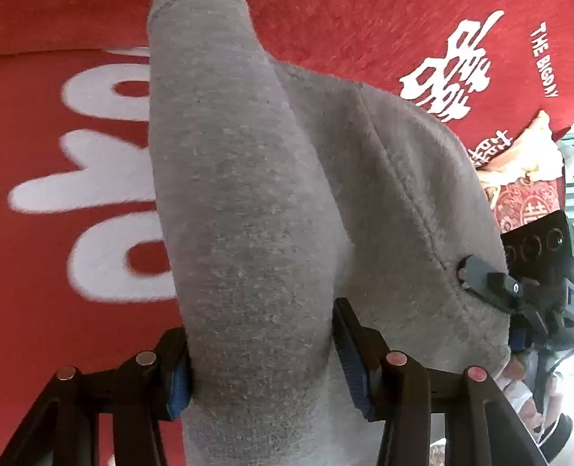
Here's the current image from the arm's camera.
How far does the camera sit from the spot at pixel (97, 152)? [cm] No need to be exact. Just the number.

17

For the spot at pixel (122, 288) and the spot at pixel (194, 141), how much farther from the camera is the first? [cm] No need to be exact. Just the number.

8

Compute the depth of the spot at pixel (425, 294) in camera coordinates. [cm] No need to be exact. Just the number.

16

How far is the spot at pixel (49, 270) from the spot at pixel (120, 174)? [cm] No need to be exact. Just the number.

9

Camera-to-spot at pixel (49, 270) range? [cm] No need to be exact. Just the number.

14

